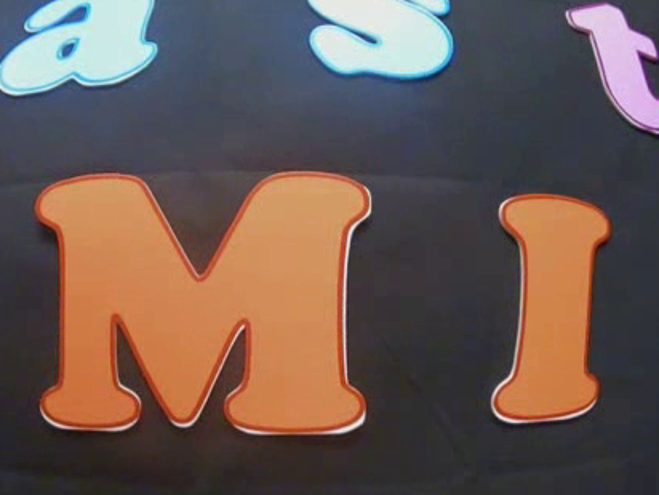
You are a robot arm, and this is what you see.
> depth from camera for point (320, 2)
~615 millimetres
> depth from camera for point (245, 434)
~483 millimetres
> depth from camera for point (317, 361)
~500 millimetres
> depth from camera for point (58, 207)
~500 millimetres
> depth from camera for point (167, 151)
~532 millimetres
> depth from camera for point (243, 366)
~491 millimetres
